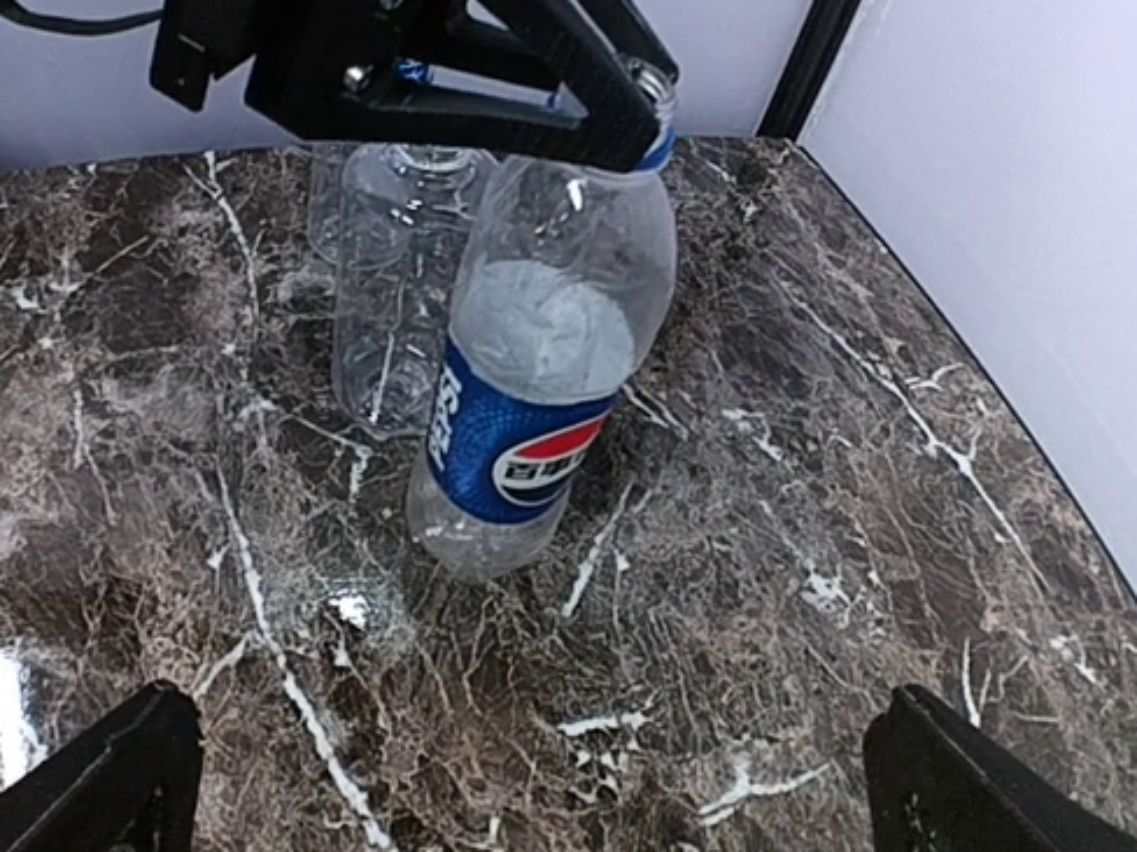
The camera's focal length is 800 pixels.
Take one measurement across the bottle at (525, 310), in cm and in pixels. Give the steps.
True size ≈ 5.8 cm
Endpoints: (458, 287), (647, 353)
Size in the image = √((647 − 458)² + (353 − 287)²) = 200 px
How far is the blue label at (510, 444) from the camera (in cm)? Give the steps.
True size ≈ 5.2 cm
Endpoints: (431, 419), (578, 466)
Size in the image = √((578 − 431)² + (466 − 419)²) = 154 px
Depth = focal length × true size / size in the image = 800 × 5.2 / 154 = 27.0 cm
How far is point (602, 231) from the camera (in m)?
0.201
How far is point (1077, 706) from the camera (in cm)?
35.3
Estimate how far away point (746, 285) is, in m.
0.538
